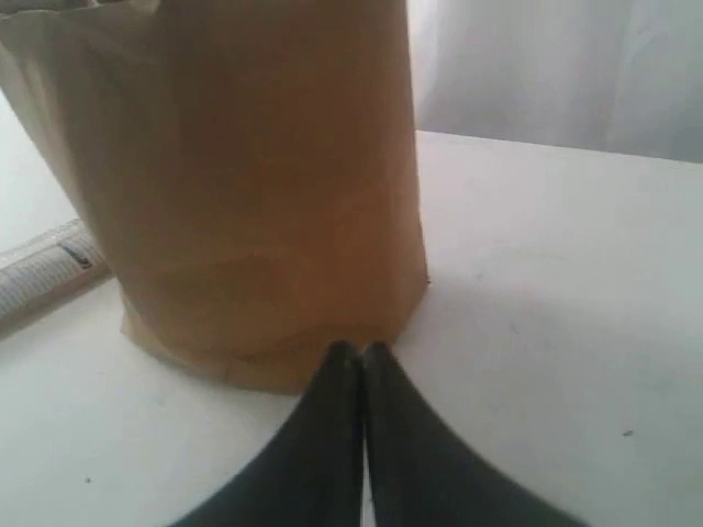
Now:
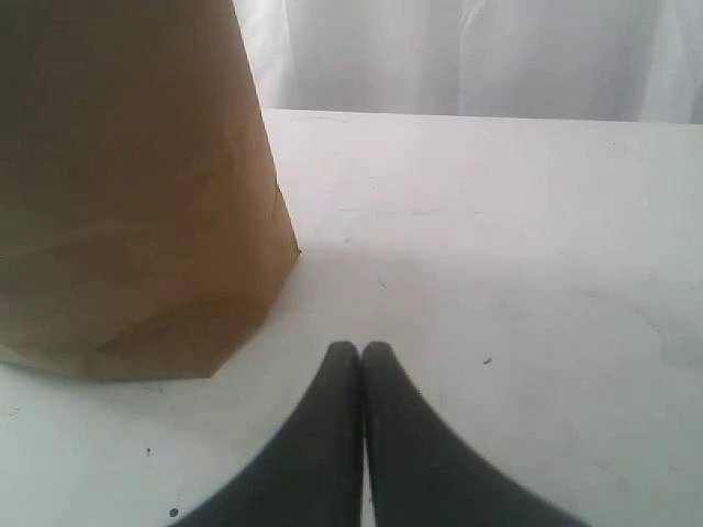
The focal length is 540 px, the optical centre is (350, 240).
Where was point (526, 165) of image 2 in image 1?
[687, 215]
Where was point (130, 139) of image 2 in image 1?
[296, 172]
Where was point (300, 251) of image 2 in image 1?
[429, 282]
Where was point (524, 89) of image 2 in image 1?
[690, 129]
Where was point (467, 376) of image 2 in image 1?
[603, 447]
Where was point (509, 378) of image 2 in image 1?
[652, 458]
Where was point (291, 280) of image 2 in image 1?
[418, 311]
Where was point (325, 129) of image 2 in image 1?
[463, 155]
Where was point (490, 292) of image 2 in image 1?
[636, 356]
